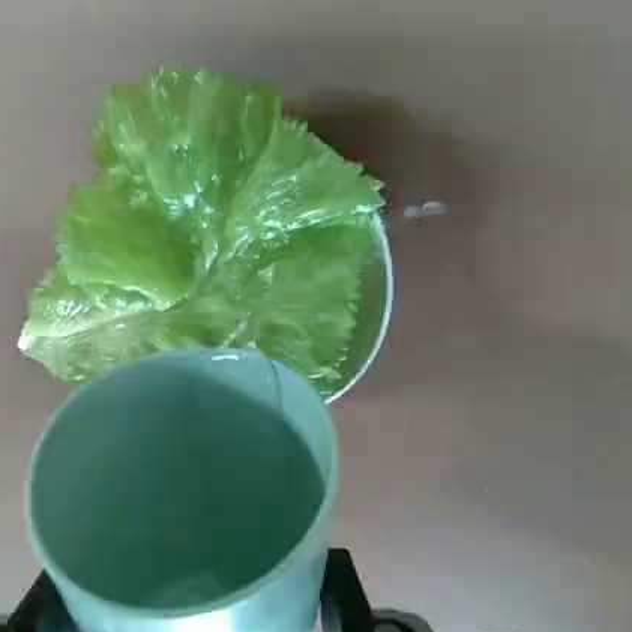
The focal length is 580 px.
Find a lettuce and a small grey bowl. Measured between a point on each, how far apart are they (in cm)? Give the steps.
Lettuce: at (206, 225), depth ≈ 21.0 cm
Small grey bowl: at (377, 302), depth ≈ 19.9 cm
Difference across the image ≈ 6.6 cm
Depth difference = 21.0 - 19.9 = 1.1 cm
Total distance = √(difference across the image² + depth difference²) = √(6.6² + 1.1²) = 6.7 cm
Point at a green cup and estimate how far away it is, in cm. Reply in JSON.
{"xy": [182, 520], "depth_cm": 17.4}
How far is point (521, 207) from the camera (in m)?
0.210
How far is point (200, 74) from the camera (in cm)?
18.2
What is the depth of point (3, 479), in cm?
42.8
